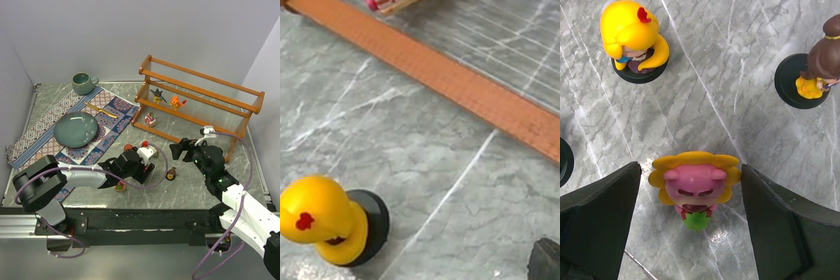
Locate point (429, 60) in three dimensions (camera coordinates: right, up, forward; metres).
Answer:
(0.005, 0.045, 0.325)

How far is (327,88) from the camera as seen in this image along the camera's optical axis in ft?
1.23

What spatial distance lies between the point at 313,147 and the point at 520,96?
0.439 ft

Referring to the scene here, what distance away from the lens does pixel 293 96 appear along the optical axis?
38.2 cm

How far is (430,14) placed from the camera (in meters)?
0.37

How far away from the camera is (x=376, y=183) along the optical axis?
328mm

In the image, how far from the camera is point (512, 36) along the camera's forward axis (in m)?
0.34

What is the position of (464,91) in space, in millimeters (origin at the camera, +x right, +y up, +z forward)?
(24, 26, 307)

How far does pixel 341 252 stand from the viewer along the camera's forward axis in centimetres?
29.1

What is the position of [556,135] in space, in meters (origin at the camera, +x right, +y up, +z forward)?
(0.067, 0.002, 0.277)

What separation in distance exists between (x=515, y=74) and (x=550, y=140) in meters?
0.07

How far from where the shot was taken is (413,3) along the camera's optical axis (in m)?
0.38

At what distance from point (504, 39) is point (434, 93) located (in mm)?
53

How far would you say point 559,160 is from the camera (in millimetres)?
272

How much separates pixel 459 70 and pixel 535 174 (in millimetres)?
72

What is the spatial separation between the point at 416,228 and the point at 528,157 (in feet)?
0.23

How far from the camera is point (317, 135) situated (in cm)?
35.9

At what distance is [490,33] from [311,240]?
169 mm
